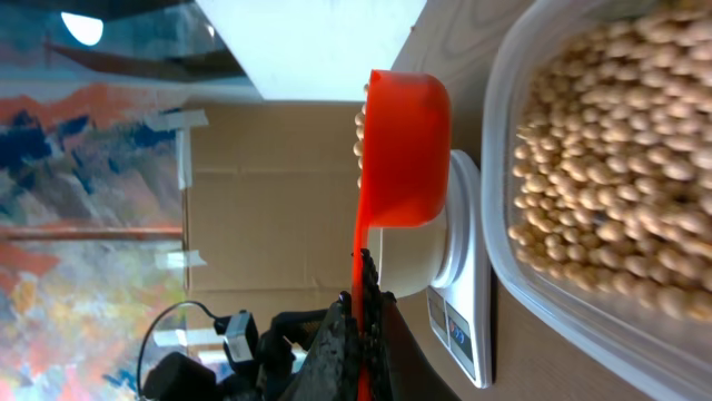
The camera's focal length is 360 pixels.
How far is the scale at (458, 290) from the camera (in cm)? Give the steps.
True size ≈ 21.8 cm
Edge pixels: (455, 150), (460, 365)
Size in pixels = √((460 - 455)² + (365 - 150)²) = 215 px
Depth = focal length · true size / size in pixels = 360 · 21.8 / 215 = 36.5 cm
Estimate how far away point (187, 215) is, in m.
1.163
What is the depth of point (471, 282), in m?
0.320
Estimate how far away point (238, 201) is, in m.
1.161
